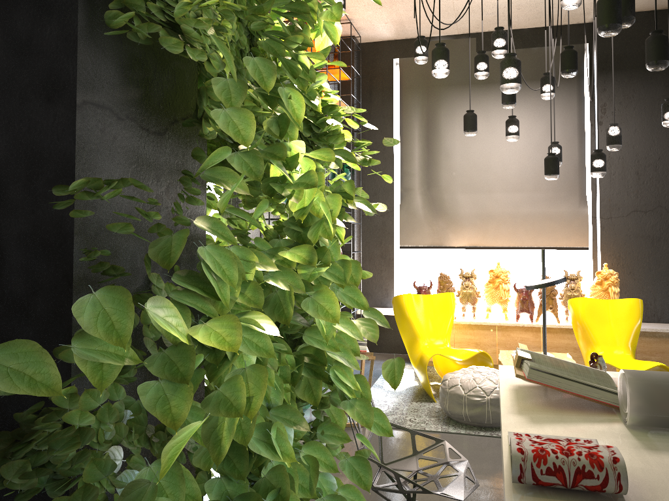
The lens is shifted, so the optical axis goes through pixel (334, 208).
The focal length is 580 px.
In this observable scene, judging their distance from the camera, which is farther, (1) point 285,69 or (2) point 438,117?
(2) point 438,117

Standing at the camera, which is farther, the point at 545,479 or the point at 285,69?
the point at 545,479

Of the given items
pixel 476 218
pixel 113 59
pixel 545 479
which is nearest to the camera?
pixel 113 59

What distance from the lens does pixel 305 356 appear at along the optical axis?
1177 mm

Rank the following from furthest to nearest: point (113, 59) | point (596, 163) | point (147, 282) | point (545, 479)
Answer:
point (596, 163), point (545, 479), point (147, 282), point (113, 59)

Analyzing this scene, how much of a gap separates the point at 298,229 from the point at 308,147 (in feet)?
1.20

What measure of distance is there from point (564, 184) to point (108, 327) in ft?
22.1

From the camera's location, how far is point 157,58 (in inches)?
49.6

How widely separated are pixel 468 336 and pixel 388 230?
165 centimetres

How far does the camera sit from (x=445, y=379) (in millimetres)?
4666

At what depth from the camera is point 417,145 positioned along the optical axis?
23.6 ft

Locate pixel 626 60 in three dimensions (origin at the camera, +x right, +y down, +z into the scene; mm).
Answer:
(3225, -1635, 6388)

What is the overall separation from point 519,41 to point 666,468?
19.8ft

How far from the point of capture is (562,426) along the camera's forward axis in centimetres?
203

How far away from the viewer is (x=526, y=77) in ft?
22.5

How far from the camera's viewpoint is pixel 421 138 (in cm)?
719

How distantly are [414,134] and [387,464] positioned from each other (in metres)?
5.05

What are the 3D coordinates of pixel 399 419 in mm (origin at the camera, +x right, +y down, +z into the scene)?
(519, 1683, 4613)

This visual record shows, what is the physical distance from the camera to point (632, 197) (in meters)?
6.32

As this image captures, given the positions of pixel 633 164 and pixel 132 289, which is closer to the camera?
pixel 132 289

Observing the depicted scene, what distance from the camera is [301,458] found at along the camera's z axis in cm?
106

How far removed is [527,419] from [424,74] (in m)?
5.65

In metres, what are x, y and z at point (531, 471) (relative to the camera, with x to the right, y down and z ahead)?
(0.51, 0.68, 1.50)
